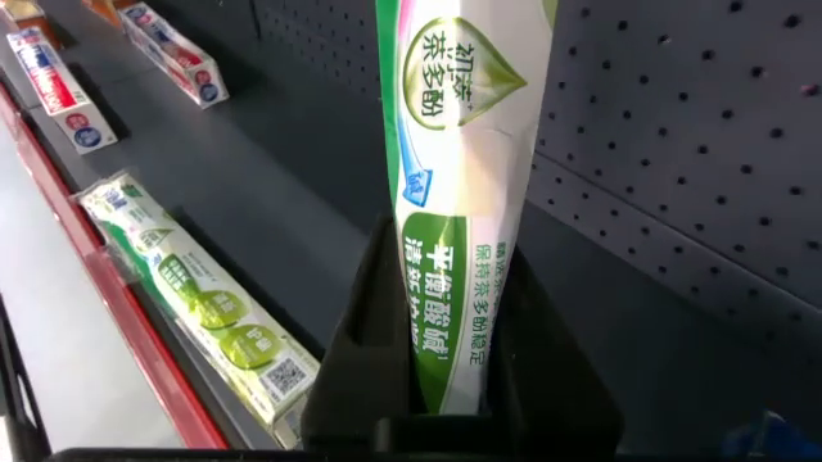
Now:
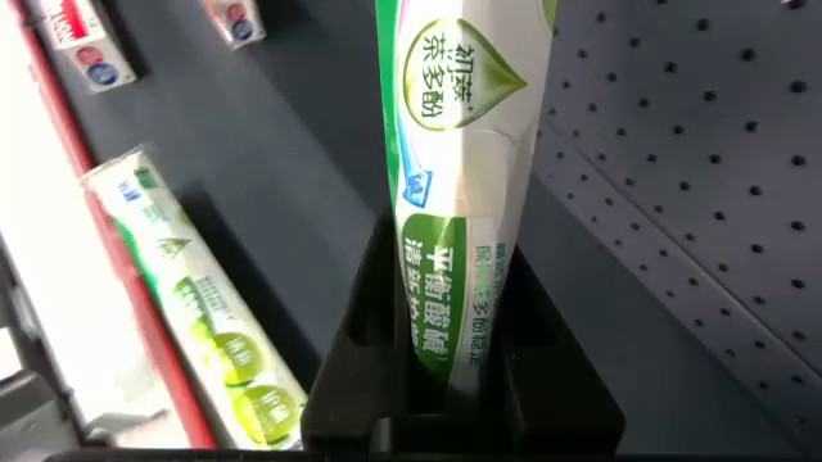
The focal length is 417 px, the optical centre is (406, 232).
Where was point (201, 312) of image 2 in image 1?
[187, 277]
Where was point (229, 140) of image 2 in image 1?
[203, 177]
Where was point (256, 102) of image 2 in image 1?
[225, 146]
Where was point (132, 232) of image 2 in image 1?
[123, 229]
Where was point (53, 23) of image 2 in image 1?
[44, 100]
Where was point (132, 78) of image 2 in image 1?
[114, 140]
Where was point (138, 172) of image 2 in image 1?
[124, 187]
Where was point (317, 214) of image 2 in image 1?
[288, 221]
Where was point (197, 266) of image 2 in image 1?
[181, 246]
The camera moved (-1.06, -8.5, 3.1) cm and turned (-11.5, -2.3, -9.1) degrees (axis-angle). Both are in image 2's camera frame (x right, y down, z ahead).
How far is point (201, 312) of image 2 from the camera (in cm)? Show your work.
Match in image 1: (187, 277)
Lens distortion: small
With the camera's turn undone = (187, 277) rotated by (11.5, 2.3, 9.1) degrees = (209, 160)
Parallax in y = 160 - 312 = -152 px
Pixels from centre = 160 - 232 = -72 px
Depth = (focal length × move down - pixels from centre × move ahead) / parallax = (417 × (-8.5) - (-72) × 3.1) / (-152) = (-3544.5 - (-223.2)) / (-152) = -3321.3 / (-152) = 21.9 cm
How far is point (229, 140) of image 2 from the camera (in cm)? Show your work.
Match in image 1: (203, 177)
Lens distortion: small
With the camera's turn undone = (203, 177) rotated by (11.5, 2.3, 9.1) degrees = (231, 58)
Parallax in y = 58 - 140 = -82 px
Pixels from centre = 58 - 232 = -174 px
Depth = (focal length × move down - pixels from centre × move ahead) / parallax = (417 × (-8.5) - (-174) × 3.1) / (-82) = (-3544.5 - (-539.4)) / (-82) = -3005.1 / (-82) = 36.6 cm
